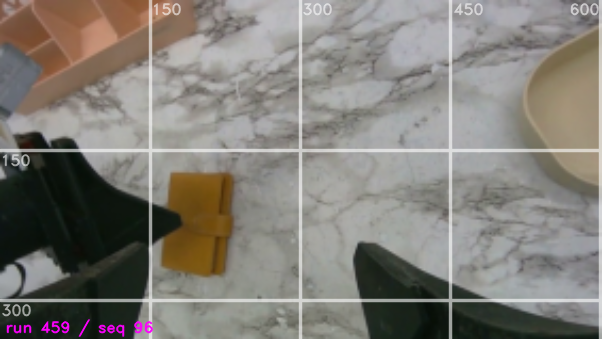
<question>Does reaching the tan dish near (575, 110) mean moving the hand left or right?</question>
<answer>right</answer>
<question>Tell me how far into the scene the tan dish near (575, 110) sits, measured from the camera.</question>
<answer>26.1 cm</answer>
